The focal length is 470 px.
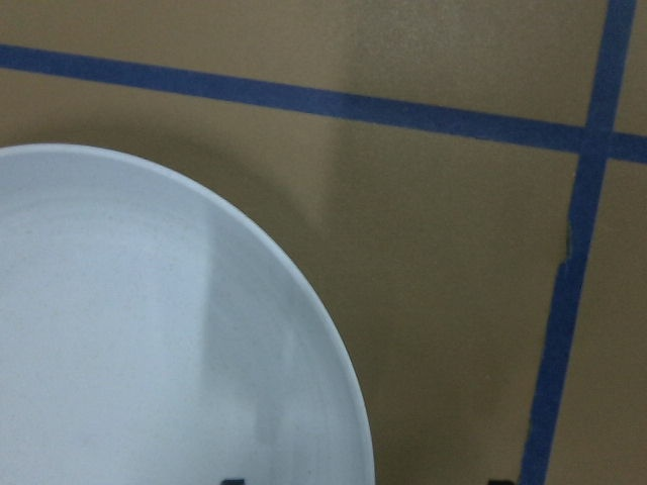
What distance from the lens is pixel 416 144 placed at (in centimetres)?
17.8

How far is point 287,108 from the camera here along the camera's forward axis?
0.596 feet

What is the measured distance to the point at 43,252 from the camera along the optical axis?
182 millimetres

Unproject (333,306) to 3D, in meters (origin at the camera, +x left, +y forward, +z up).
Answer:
(-0.003, 0.181, -0.026)

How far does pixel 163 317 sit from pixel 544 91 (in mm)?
168

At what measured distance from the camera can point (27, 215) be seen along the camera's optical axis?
0.18 metres

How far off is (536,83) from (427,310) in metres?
0.09

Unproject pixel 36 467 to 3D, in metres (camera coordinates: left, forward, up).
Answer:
(0.114, 0.185, -0.090)

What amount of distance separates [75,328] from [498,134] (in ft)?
0.59

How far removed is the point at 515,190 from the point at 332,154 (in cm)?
7.0

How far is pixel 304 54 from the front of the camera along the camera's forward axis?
0.594 feet

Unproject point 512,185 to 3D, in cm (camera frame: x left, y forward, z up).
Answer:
(-7.0, 17.5, 2.1)

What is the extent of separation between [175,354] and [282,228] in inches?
2.51

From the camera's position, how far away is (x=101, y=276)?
18.2 cm

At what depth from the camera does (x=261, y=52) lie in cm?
18.3

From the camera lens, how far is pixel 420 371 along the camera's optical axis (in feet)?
0.58

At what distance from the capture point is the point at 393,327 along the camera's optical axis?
17.9 cm

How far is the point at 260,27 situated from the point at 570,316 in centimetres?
16.1
